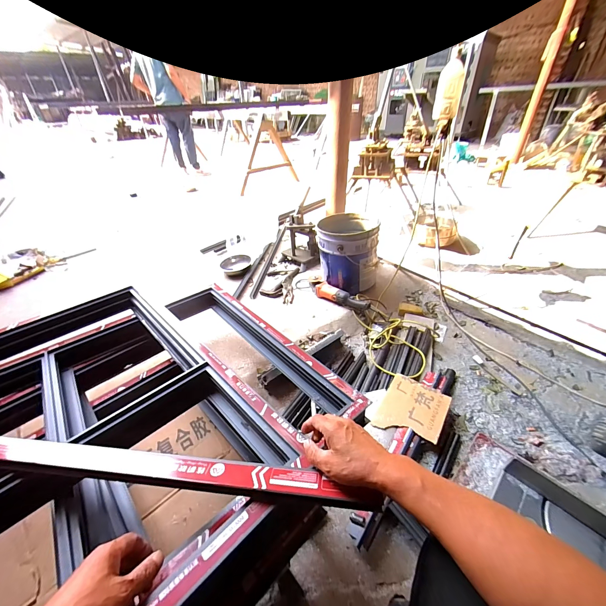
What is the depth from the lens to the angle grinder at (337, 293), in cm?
132.5
